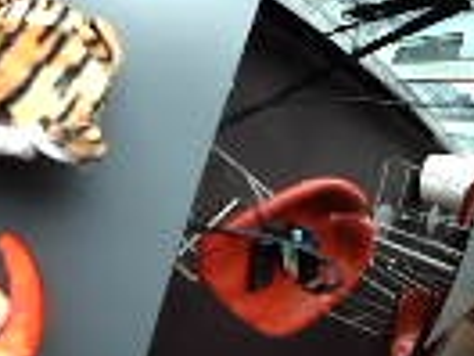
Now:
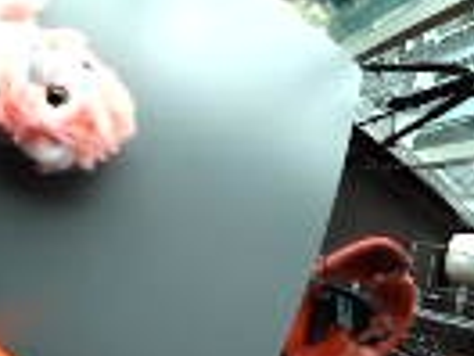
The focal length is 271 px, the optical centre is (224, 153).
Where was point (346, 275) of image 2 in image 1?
[294, 216]
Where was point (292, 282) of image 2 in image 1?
[125, 313]
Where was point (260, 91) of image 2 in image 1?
hidden
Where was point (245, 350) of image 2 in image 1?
out of view
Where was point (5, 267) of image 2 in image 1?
out of view
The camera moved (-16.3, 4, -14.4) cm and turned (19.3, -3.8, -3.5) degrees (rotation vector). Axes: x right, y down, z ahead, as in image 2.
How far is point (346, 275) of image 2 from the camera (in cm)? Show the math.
Match in image 1: (294, 216)
Lens distortion: too large to triangulate
Estimated depth ~ 76.6 cm
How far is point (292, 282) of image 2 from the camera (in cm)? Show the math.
Match in image 1: (125, 313)
Lens distortion: too large to triangulate
Estimated depth ~ 29.6 cm
